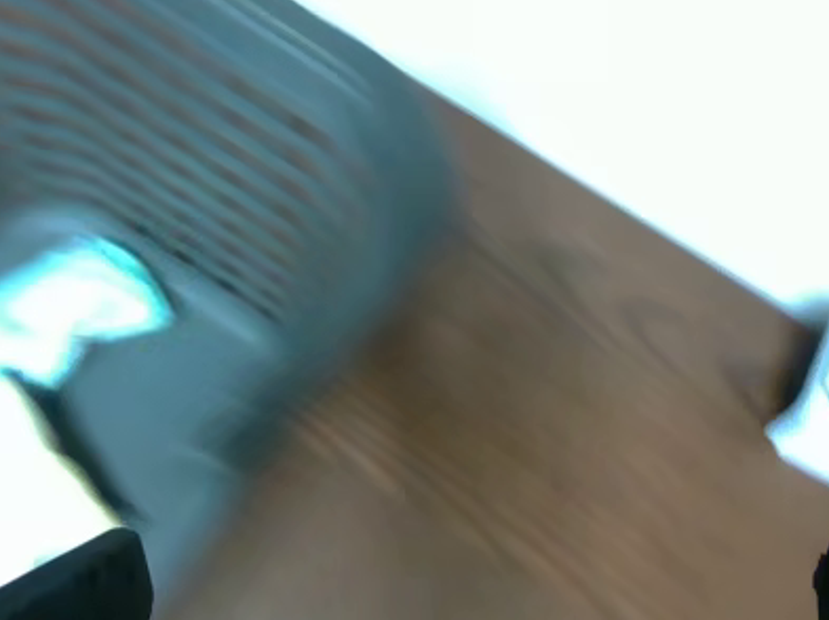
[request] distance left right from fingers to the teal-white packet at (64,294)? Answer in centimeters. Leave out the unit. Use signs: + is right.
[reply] -25.6
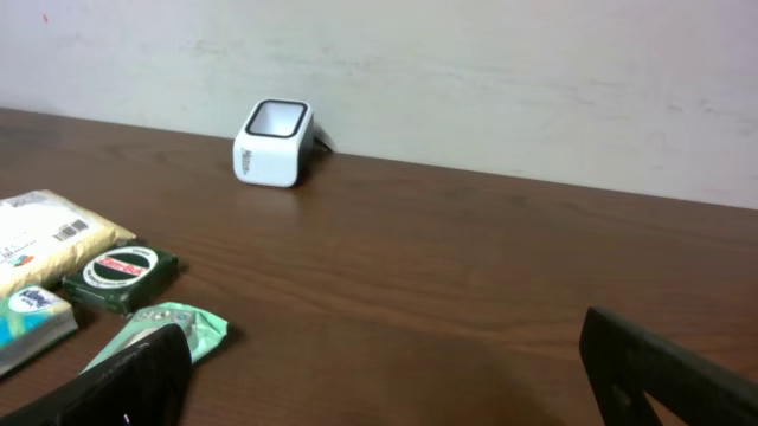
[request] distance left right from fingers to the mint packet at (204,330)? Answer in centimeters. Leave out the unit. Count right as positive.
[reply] -12.5
